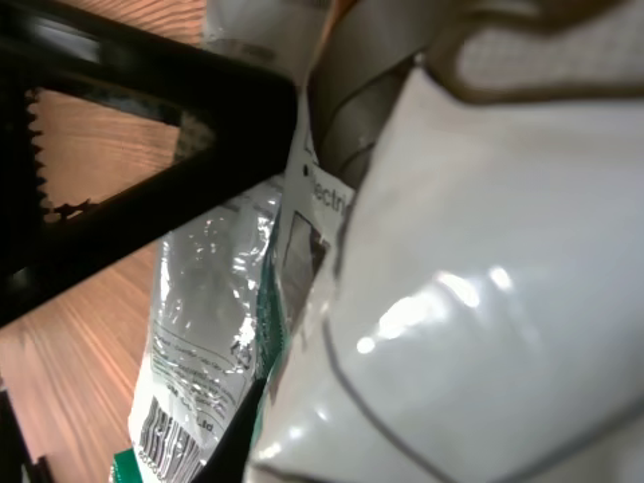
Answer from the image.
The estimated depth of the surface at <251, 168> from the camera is 3.4in.
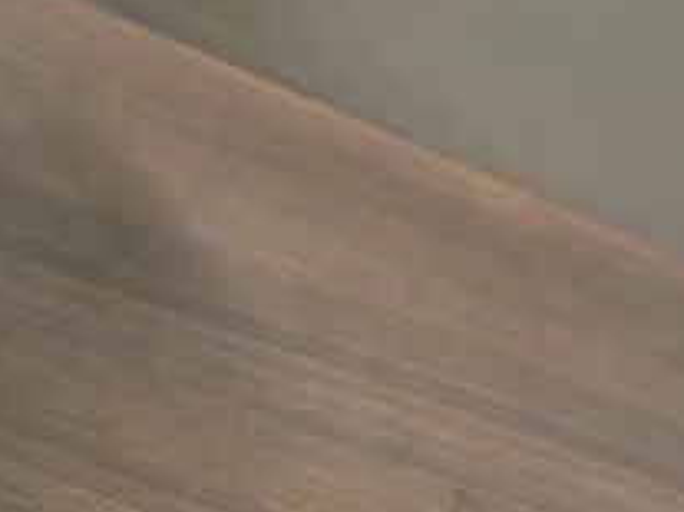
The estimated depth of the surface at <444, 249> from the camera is 21.0in.
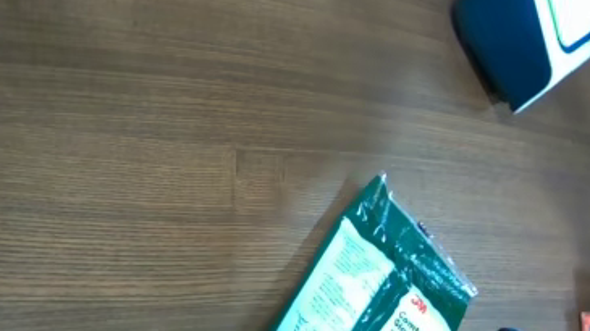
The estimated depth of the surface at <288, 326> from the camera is 13.5in.
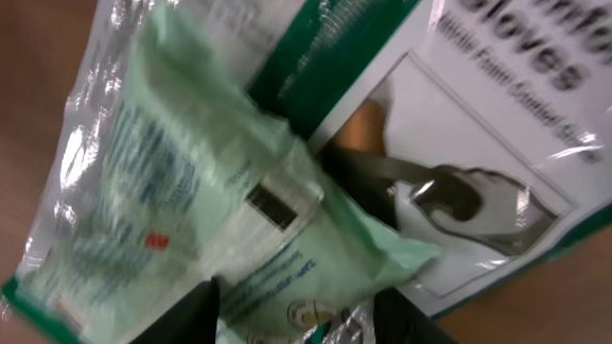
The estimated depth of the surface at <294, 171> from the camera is 3.4in.
